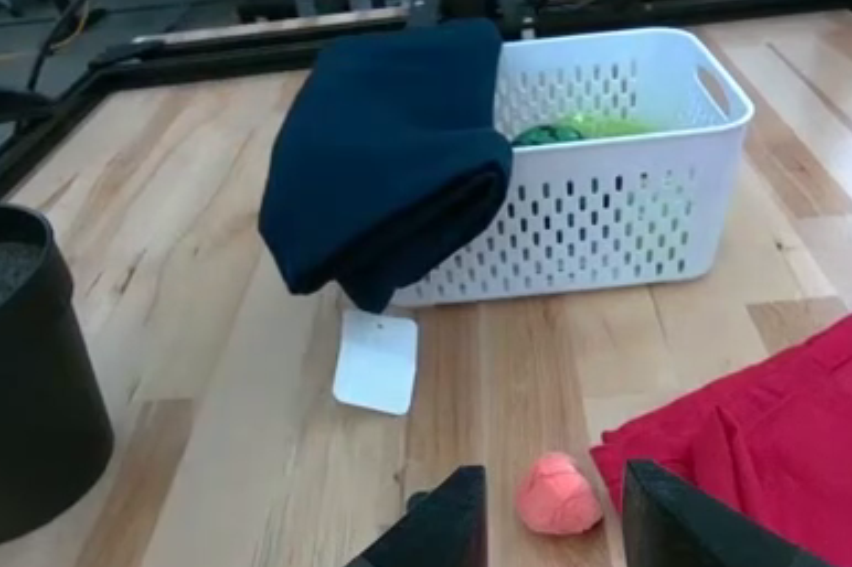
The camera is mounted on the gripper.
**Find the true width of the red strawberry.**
About 3 centimetres across.

